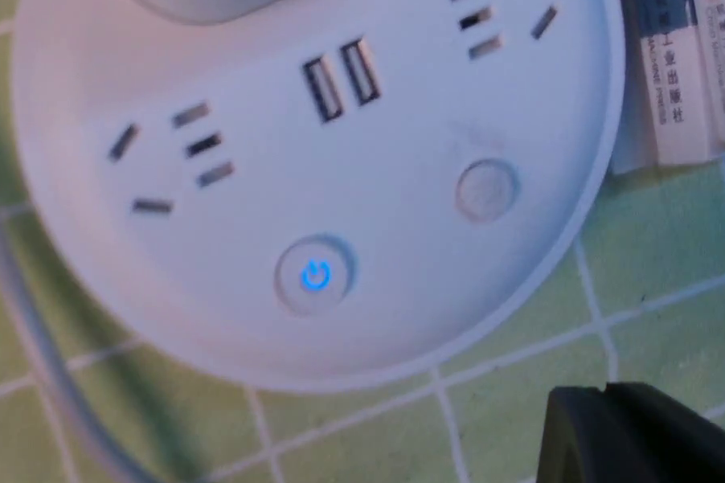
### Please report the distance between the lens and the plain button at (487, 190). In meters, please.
0.17 meters.

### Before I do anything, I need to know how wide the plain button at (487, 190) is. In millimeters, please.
15 millimeters.

